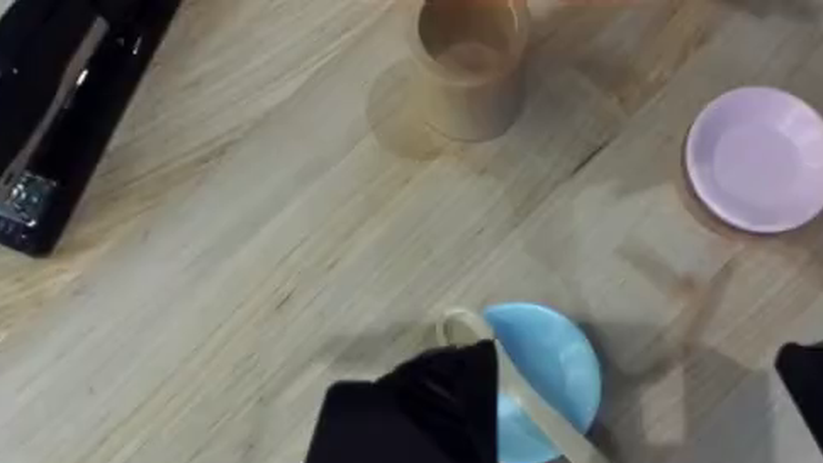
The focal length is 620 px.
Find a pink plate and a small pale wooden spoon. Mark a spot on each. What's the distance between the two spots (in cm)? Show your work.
Pink plate: at (762, 155), depth: about 32.7 cm
Small pale wooden spoon: at (464, 329), depth: about 29.6 cm
Difference in the image plane: about 18.1 cm
Depth difference = 32.7 - 29.6 = 3.1 cm
Distance = sqrt(difference in the image plane^2 + depth difference^2) = sqrt(18.1^2 + 3.1^2) = 18.4 cm
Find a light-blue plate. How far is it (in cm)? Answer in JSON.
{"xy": [543, 340], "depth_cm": 30.6}
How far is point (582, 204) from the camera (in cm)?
32.6
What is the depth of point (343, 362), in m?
0.309
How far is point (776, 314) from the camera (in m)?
0.319
